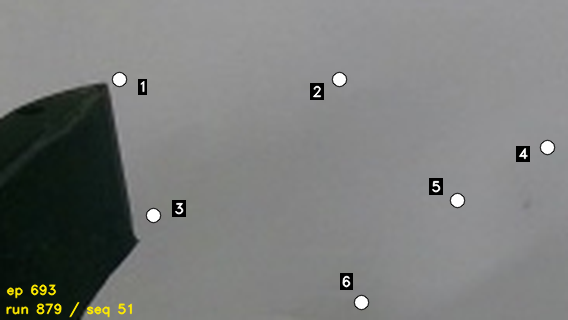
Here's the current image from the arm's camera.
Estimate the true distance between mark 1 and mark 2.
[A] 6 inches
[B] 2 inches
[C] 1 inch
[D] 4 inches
B
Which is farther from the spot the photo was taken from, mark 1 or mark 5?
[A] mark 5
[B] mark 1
B
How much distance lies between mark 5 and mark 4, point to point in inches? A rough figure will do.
1 inch
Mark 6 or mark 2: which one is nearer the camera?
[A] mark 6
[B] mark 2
A
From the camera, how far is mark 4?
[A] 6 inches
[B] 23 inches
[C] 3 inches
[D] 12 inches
A
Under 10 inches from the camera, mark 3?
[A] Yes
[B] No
A
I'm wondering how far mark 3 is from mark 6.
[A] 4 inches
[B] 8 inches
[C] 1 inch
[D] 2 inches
D
